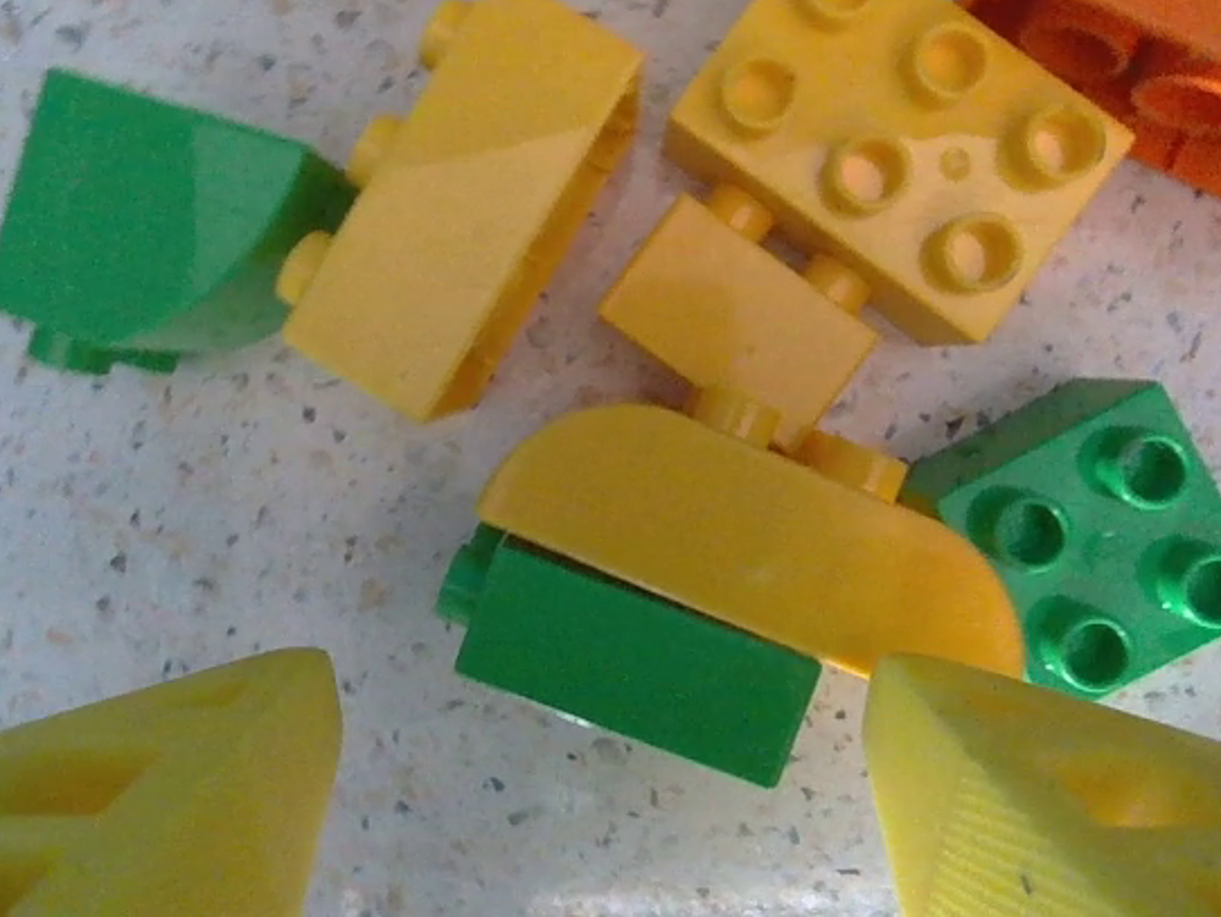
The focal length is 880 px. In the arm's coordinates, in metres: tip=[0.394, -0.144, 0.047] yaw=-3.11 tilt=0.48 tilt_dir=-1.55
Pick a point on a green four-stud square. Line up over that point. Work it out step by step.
Green four-stud square: at (1095, 537)
Spot straight below the gripper: (599, 688)
Gap right in the image ≈ 0.059 m
Gap up in the image ≈ 0.014 m
Image right, in the arm's axes = (cos(yaw), sin(yaw)) = (cos(-3.11), sin(-3.11)) = (-1.000, -0.032)
Image up, in the arm's axes = (-sin(yaw), cos(yaw)) = (0.032, -1.000)
Move = gap right · image right + gap up · image up = 0.059 · (-1.000, -0.032) + 0.014 · (0.032, -1.000) = (-0.059, -0.016) m
Target = tip + move = (0.394, -0.144) + (-0.059, -0.016) = (0.335, -0.160) m
Length of the move = √((-0.059)² + (-0.016)²) = 0.061 m
Lined up before the move (within 0.02 m)? 0.061 ≥ 0.02, so no
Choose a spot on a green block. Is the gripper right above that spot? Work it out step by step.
Green block: at (634, 668)
Spot straight below the gripper: (599, 688)
Gap right in the image ≈ 0.004 m
Gap up in the image ≈ 0.002 m
Image right, in the arm's axes = (cos(yaw), sin(yaw)) = (cos(-3.11), sin(-3.11)) = (-1.000, -0.032)
Image up, in the arm's axes = (-sin(yaw), cos(yaw)) = (0.032, -1.000)
Move = gap right · image right + gap up · image up = 0.004 · (-1.000, -0.032) + 0.002 · (0.032, -1.000) = (-0.004, -0.002) m
Target = tip + move = (0.394, -0.144) + (-0.004, -0.002) = (0.390, -0.146) m
Length of the move = √((-0.004)² + (-0.002)²) = 0.004 m
Lined up (within 0.02 m)? 0.004 < 0.02, so yes
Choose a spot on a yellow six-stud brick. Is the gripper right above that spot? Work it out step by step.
Yellow six-stud brick: at (893, 116)
Spot straight below the gripper: (599, 688)
Gap right in the image ≈ 0.035 m
Gap up in the image ≈ 0.065 m
Image right, in the arm's axes = (cos(yaw), sin(yaw)) = (cos(-3.11), sin(-3.11)) = (-1.000, -0.032)
Image up, in the arm's axes = (-sin(yaw), cos(yaw)) = (0.032, -1.000)
Move = gap right · image right + gap up · image up = 0.035 · (-1.000, -0.032) + 0.065 · (0.032, -1.000) = (-0.033, -0.066) m
Target = tip + move = (0.394, -0.144) + (-0.033, -0.066) = (0.361, -0.210) m
Length of the move = √((-0.033)² + (-0.066)²) = 0.074 m
Lined up (within 0.02 m)? 0.074 ≥ 0.02, so no
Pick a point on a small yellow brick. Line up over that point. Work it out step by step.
Small yellow brick: at (735, 309)
Spot straight below the gripper: (599, 688)
Gap right in the image ≈ 0.017 m
Gap up in the image ≈ 0.042 m
Image right, in the arm's axes = (cos(yaw), sin(yaw)) = (cos(-3.11), sin(-3.11)) = (-1.000, -0.032)
Image up, in the arm's axes = (-sin(yaw), cos(yaw)) = (0.032, -1.000)
Move = gap right · image right + gap up · image up = 0.017 · (-1.000, -0.032) + 0.042 · (0.032, -1.000) = (-0.016, -0.043) m
Target = tip + move = (0.394, -0.144) + (-0.016, -0.043) = (0.378, -0.187) m
Length of the move = √((-0.016)² + (-0.043)²) = 0.046 m
Lined up before the move (within 0.02 m)? 0.046 ≥ 0.02, so no
